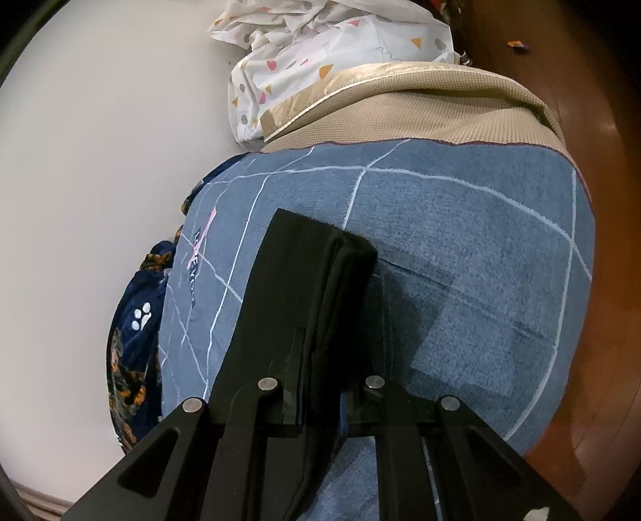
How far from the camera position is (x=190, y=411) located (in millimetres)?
61

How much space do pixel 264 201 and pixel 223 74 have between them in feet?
2.130

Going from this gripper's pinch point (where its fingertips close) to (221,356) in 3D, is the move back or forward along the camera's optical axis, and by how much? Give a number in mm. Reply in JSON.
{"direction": "forward", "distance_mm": 92}

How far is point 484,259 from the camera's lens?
79mm

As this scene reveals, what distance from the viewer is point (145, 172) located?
18.85 inches

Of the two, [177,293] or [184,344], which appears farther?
[177,293]

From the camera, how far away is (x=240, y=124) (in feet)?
1.733

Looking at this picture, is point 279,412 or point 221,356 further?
point 221,356

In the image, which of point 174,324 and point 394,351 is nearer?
point 394,351

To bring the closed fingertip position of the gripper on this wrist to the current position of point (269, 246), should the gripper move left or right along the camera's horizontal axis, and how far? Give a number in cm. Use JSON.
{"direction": "left", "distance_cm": 3.6}

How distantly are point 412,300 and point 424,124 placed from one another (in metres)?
0.199

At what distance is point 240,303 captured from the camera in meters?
0.205

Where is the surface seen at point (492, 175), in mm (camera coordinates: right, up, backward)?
(82, 46, -89)

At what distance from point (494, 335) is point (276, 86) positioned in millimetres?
512

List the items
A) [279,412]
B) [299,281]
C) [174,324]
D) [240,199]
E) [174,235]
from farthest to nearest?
1. [174,235]
2. [174,324]
3. [240,199]
4. [299,281]
5. [279,412]

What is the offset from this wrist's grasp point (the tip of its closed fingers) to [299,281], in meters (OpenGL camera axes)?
(-0.012, 0.031, -0.008)

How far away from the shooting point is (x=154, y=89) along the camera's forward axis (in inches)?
16.32

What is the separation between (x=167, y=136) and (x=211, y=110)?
0.145 meters

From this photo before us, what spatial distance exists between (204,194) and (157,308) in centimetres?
28.3

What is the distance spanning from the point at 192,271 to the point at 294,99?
321mm

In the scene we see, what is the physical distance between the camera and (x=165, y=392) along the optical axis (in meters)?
0.409

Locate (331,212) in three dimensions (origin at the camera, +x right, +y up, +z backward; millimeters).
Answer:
(7, 35, -141)

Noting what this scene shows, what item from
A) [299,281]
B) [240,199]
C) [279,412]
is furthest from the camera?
[240,199]

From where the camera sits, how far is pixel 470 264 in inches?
3.24

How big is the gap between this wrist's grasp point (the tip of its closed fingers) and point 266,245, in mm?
78

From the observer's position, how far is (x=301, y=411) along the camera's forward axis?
7.0 centimetres

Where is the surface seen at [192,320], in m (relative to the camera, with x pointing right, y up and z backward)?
(-0.179, -0.069, -0.309)
